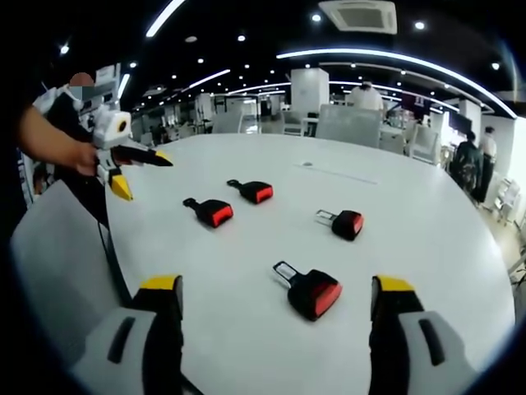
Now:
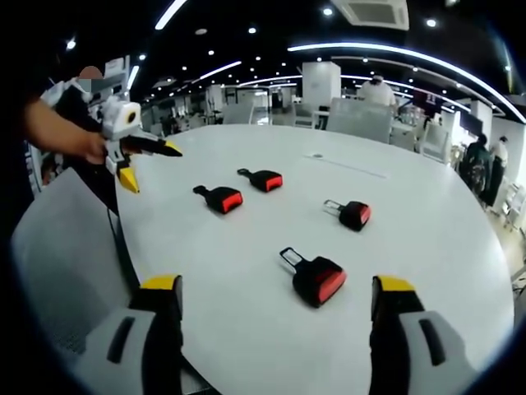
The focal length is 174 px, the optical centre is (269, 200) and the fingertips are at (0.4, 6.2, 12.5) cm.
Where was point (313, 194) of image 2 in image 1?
[304, 204]
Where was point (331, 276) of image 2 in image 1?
[327, 289]
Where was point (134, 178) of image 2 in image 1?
[127, 186]
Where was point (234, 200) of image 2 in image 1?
[224, 213]
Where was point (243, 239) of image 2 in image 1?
[235, 254]
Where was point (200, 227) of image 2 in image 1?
[192, 241]
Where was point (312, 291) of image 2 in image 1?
[308, 305]
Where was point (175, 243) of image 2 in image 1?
[167, 258]
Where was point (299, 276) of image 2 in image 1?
[294, 290]
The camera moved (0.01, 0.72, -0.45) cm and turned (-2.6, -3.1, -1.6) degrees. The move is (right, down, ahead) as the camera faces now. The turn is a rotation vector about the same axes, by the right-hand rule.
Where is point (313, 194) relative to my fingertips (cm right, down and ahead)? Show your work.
Same point in image 1: (304, 204)
Lens distortion: small
Without the rotation = (304, 204) rotated by (2.6, 3.1, 1.6) degrees = (314, 197)
Parallax in y = 197 - 194 = 3 px, too small to triangulate
Depth by eye ~ 36.5 cm
Right of the camera ~ 9.5 cm
Down from the camera ~ -1.3 cm
From the fingertips = (right, down, depth) - fingertips = (9.5, -1.3, 36.5) - (0.4, 6.2, 12.5) = (9.1, -7.5, 24.0) cm
Between the fingers? no
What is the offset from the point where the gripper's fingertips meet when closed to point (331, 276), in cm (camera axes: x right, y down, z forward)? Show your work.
Same point in image 1: (327, 289)
Lens distortion: too large to triangulate
Depth by eye ~ 16.4 cm
Right of the camera ~ 6.6 cm
Down from the camera ~ 8.0 cm
From the fingertips = (right, down, depth) - fingertips = (6.6, 8.0, 16.4) - (0.4, 6.2, 12.5) = (6.2, 1.8, 3.9) cm
Between the fingers? no
